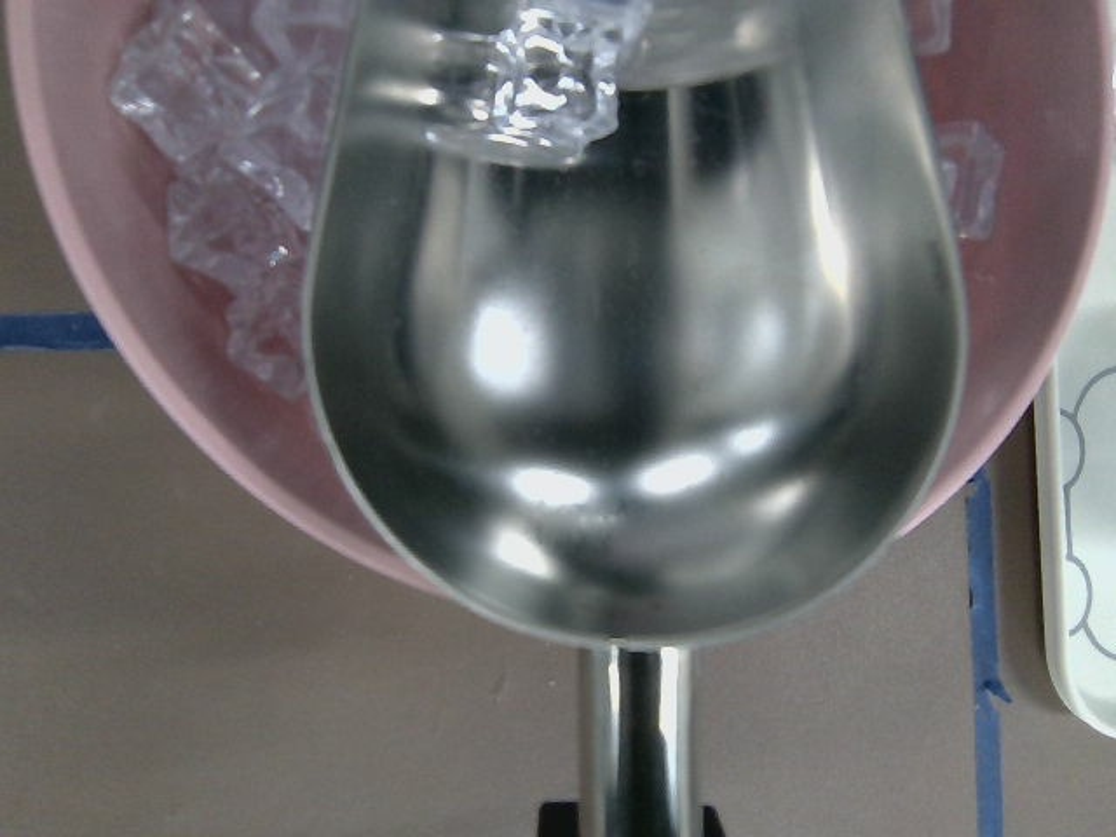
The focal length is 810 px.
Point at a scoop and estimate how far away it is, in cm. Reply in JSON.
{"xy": [637, 391], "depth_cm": 14.1}
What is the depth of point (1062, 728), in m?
0.279
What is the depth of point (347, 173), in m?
0.135
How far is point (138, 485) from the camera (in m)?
0.213
